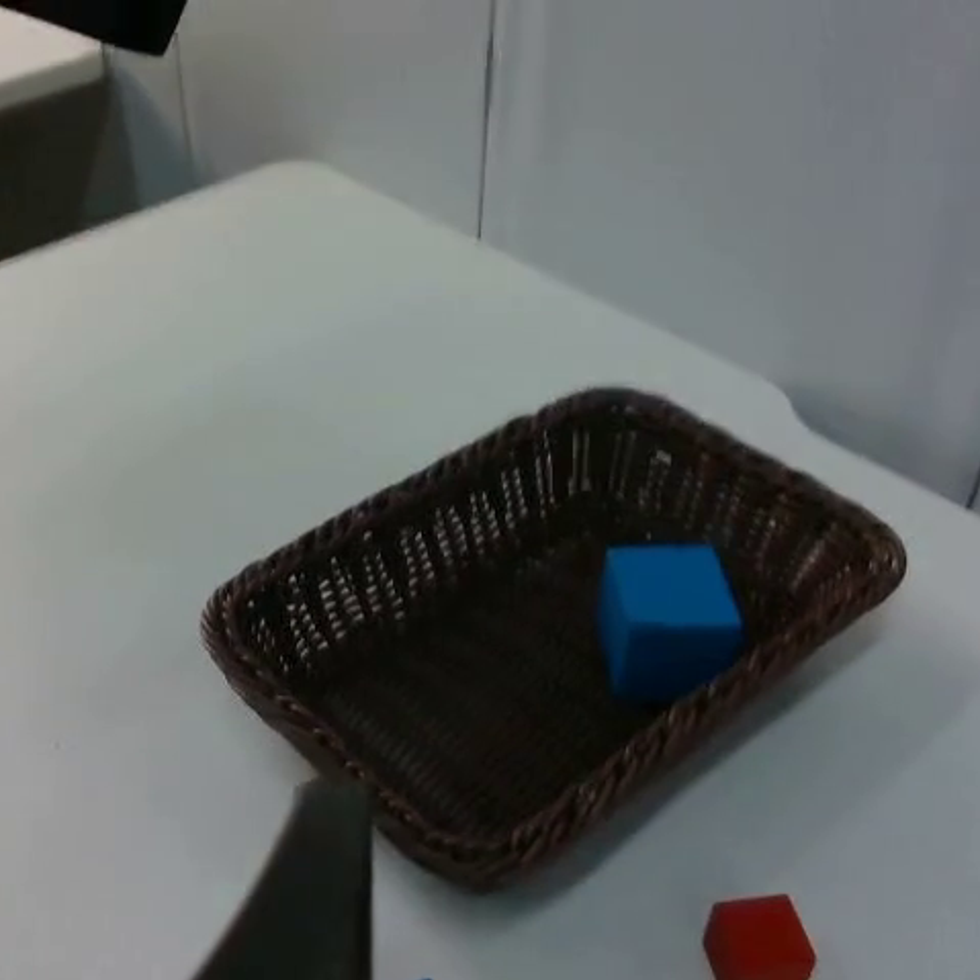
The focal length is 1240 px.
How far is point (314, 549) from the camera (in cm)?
57.8
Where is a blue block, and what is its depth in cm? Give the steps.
Location: (667, 616)
Edge pixels: (598, 625), (743, 625)
Apparent span = 743 - 598 = 145 px
Real span: about 6.9 cm
Distance = focal length * real span / apparent span = 1240 * 6.9 / 145 = 59.0 cm
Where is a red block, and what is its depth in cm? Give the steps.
Location: (755, 946)
Edge pixels: (704, 938), (809, 938)
Apparent span = 809 - 704 = 105 px
Real span: about 3.8 cm
Distance = focal length * real span / apparent span = 1240 * 3.8 / 105 = 44.9 cm
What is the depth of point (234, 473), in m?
0.734
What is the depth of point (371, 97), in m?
0.970
